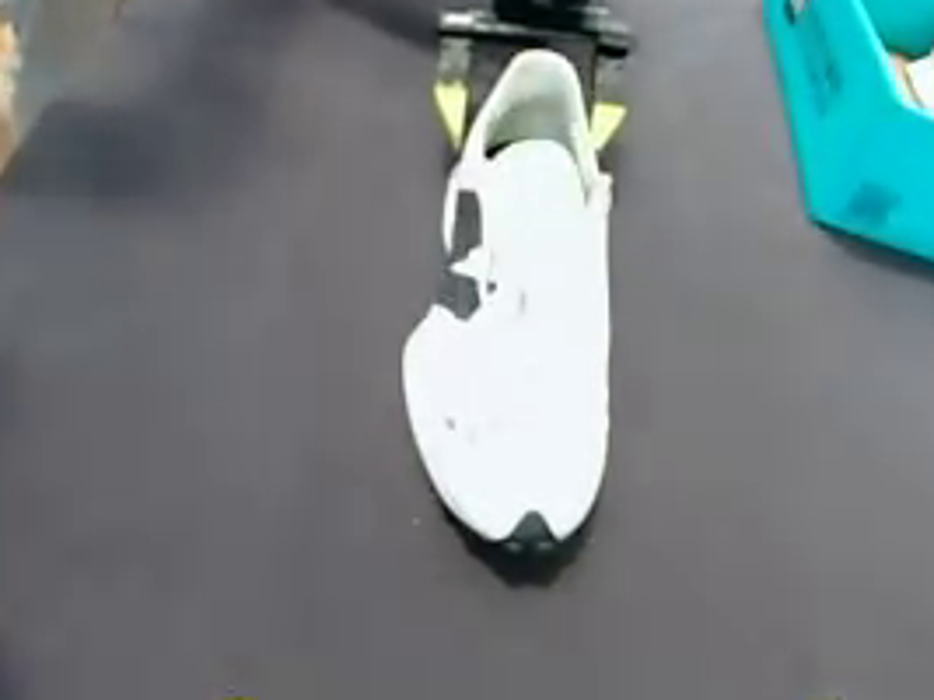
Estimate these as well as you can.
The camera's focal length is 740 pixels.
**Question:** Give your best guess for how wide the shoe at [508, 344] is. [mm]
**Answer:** 88 mm

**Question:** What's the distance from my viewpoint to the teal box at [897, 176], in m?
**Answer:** 0.493 m

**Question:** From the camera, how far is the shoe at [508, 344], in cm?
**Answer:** 35.8 cm

